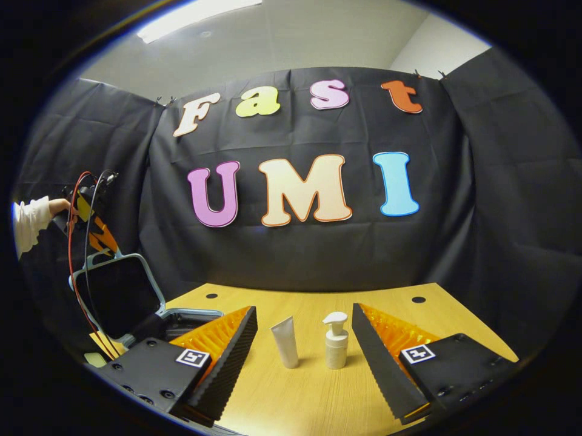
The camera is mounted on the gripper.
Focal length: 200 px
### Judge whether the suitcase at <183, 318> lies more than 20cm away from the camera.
yes

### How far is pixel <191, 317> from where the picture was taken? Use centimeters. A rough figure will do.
50cm

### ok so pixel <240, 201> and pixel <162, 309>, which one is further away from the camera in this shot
pixel <240, 201>

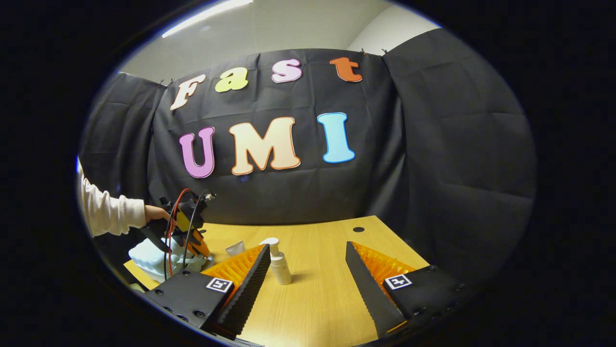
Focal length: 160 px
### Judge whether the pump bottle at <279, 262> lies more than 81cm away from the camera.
no

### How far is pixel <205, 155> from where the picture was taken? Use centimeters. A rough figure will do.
73cm

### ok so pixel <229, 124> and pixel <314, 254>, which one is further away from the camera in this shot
pixel <229, 124>

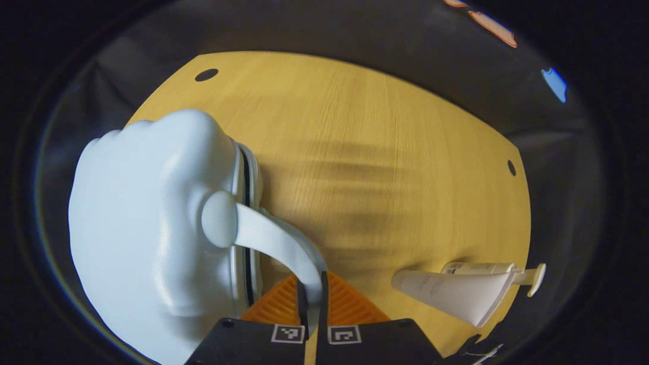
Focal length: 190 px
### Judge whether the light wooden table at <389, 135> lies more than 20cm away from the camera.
yes

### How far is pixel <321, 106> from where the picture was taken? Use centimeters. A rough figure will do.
32cm

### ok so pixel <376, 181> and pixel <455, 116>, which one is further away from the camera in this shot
pixel <455, 116>

